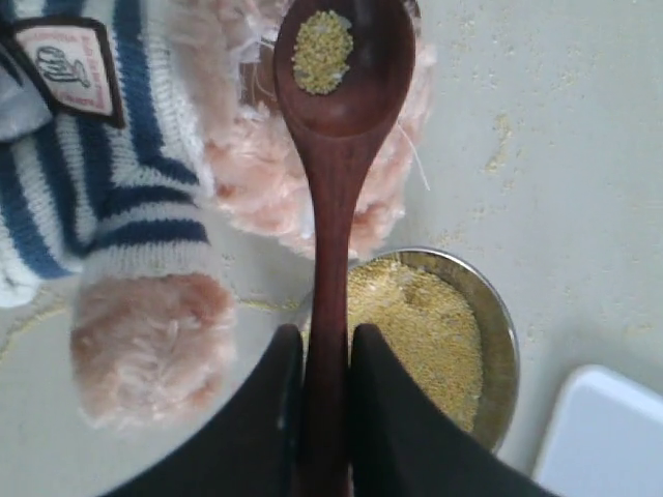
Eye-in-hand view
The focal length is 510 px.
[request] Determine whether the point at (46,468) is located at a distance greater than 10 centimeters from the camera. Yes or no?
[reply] Yes
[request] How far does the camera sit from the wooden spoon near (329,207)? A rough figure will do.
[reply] Roughly 11 centimeters
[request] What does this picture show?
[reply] A gripper holds a dark spoon with small yellowish grains in it, above a pale surface with a metal bowl of similar grains, a fluffy pink toy in blue and white stripes, and part of a white object.
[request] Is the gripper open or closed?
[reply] Closed on the spoon's handle.
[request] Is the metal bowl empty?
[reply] No, it has grains in it.
